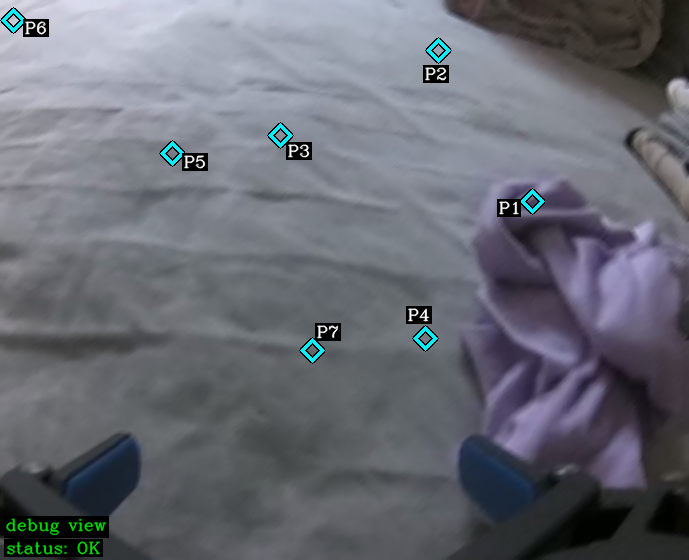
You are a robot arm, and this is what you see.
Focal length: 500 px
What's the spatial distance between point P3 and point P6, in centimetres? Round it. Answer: 57
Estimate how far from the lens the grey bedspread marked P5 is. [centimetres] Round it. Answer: 31
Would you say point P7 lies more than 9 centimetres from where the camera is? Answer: yes
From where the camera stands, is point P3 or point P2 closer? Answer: point P3
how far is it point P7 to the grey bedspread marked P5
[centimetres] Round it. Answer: 18
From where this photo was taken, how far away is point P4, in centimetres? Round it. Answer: 23
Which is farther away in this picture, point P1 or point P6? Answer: point P6
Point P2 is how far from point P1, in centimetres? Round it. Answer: 48
